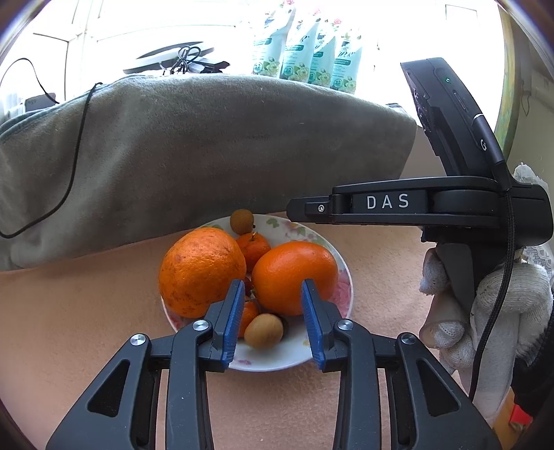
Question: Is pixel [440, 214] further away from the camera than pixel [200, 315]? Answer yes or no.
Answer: no

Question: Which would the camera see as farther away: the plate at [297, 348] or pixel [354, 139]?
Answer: Farther: pixel [354, 139]

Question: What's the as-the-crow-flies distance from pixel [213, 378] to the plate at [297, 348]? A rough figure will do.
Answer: About 7 cm apart.

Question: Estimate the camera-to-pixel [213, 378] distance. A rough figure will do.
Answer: Close to 13 cm.

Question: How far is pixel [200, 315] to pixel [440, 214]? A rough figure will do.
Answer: I get 15 cm.

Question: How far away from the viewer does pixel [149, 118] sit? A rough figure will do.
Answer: 15 cm or so.

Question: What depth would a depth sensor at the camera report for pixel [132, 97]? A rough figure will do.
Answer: 13 cm, roughly.

